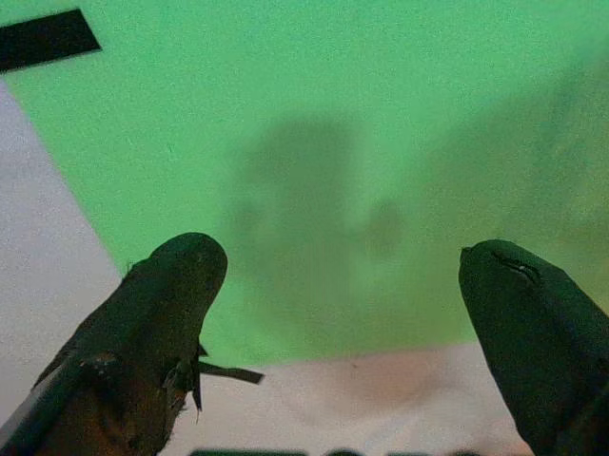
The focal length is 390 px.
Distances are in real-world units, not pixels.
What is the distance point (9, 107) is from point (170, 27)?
0.089m

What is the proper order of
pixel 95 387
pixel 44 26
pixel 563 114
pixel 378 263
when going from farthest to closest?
1. pixel 378 263
2. pixel 563 114
3. pixel 44 26
4. pixel 95 387

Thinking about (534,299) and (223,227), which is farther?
(223,227)

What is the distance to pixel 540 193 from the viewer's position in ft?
0.738

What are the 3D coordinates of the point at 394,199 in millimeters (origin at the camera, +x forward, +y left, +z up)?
(225, -50, 17)

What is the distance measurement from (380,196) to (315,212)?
3.9 cm

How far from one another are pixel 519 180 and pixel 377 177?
0.267 feet

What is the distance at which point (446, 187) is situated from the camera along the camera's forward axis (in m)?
0.221

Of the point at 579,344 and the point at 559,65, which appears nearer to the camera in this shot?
the point at 579,344

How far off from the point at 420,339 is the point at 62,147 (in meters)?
0.271

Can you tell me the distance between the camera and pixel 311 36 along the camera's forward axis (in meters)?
0.172

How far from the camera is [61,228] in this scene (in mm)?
228

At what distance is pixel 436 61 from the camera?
0.181 m

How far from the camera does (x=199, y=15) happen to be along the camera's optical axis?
0.540 feet

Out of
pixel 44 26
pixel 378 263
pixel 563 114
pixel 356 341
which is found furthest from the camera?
pixel 356 341

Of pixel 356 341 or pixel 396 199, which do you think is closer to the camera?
pixel 396 199

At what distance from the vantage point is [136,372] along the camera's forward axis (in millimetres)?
60

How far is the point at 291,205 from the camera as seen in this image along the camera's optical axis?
225 millimetres

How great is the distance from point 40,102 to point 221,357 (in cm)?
21.4

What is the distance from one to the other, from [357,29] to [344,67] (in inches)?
0.66

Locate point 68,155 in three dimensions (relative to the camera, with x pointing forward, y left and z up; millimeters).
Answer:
(200, 125, 38)

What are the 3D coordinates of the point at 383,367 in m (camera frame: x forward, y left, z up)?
(0.324, -0.064, -0.117)

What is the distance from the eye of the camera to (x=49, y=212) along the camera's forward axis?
0.727ft
